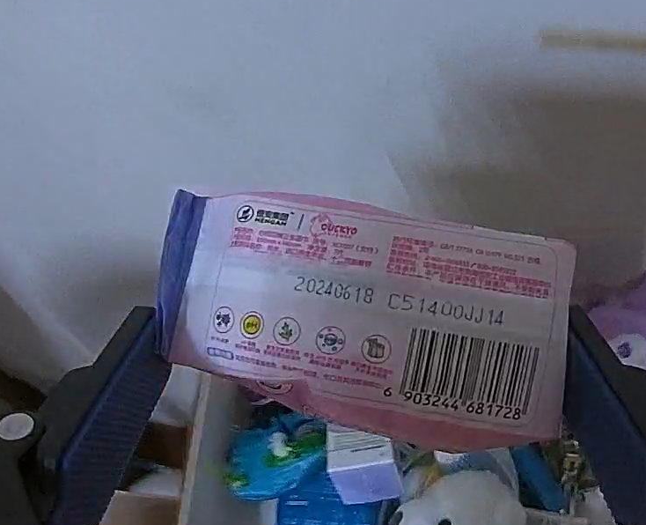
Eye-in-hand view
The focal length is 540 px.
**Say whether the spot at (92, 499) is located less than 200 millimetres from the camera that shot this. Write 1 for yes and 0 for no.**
1

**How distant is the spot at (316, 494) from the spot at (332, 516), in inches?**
0.7 inches

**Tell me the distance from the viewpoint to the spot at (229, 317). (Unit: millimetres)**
106 millimetres

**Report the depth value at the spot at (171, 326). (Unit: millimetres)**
108 millimetres

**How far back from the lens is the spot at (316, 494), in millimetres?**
289 millimetres

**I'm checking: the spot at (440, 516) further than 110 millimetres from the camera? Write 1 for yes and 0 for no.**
1

